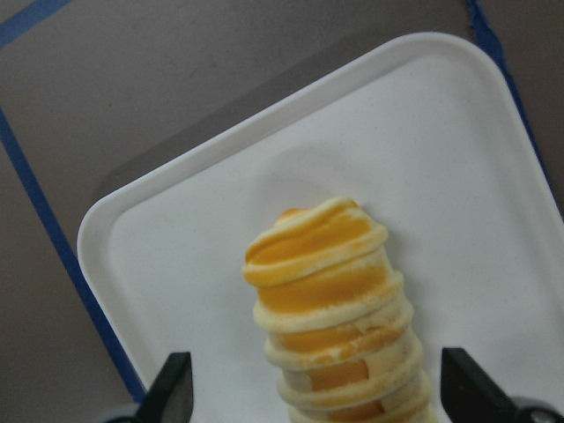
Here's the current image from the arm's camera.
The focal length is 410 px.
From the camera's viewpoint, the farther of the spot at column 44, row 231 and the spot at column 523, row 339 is the spot at column 44, row 231.
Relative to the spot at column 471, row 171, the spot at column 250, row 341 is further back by 4 cm.
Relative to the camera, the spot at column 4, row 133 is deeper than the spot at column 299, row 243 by 6 cm.
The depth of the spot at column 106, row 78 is 21 cm.
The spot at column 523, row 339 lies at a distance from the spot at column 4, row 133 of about 29 cm.
